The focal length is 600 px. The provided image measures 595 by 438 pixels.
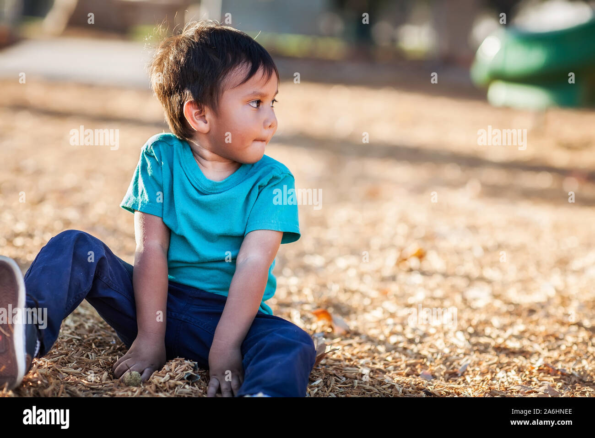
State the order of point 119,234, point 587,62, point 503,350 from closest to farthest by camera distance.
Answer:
point 503,350
point 119,234
point 587,62

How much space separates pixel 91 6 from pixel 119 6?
0.78 m

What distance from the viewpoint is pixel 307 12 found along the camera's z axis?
14.2 metres

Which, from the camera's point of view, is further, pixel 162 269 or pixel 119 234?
pixel 119 234

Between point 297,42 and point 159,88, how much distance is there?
1759cm

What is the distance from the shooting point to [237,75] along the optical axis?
2.07 m

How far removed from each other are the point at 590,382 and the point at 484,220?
8.56 ft

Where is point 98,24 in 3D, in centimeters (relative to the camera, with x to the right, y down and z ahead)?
(-531, -519, 1592)

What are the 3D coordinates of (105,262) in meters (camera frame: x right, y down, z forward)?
(-0.66, 0.15, 2.06)

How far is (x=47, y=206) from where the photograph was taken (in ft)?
14.2

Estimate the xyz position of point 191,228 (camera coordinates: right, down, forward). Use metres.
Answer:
(-0.38, 0.04, 2.14)

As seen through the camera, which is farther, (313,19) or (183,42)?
(313,19)

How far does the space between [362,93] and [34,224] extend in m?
8.17

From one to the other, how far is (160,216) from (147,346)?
0.46 metres

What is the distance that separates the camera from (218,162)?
221 centimetres

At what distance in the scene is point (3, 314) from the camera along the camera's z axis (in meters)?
1.83

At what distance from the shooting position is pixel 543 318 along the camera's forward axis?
320cm

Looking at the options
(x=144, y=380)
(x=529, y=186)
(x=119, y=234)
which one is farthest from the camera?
(x=529, y=186)

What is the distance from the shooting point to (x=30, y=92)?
838 cm

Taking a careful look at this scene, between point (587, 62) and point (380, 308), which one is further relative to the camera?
point (587, 62)

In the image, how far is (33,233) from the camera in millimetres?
3670

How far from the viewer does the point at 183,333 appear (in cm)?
217

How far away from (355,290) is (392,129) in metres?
5.43
